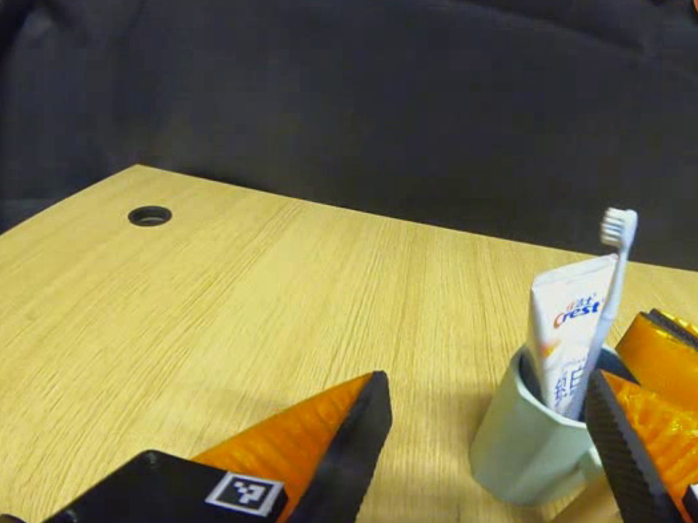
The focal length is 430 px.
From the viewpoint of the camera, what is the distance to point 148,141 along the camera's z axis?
60.8 centimetres

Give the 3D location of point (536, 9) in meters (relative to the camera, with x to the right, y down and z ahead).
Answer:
(0.192, -0.330, 0.374)

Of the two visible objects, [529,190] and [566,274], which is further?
[529,190]

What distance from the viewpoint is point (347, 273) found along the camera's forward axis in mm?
455

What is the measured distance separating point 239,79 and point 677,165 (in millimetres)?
614

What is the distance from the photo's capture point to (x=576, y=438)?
157 mm

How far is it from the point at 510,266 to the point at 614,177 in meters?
0.20

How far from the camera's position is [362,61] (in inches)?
18.45

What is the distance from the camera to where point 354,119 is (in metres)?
0.52

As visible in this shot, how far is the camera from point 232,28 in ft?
1.58

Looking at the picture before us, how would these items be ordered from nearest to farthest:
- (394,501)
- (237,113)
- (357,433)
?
(357,433) < (394,501) < (237,113)

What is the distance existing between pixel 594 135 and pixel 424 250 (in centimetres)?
27.4

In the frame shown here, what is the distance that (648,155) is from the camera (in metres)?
0.43

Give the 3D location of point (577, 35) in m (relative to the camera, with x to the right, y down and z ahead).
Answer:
(0.247, -0.302, 0.376)

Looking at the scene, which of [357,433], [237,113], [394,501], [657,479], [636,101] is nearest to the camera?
[657,479]

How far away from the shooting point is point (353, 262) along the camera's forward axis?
47.8 cm

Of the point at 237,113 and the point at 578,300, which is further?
the point at 237,113

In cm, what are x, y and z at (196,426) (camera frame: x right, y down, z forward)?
(-11.0, 12.2, 25.3)

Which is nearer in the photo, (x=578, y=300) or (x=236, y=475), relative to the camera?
(x=236, y=475)

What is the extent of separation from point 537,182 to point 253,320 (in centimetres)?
39.2

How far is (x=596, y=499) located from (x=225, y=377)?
0.25m

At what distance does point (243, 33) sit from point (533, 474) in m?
0.60

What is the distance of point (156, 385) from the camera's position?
280 millimetres
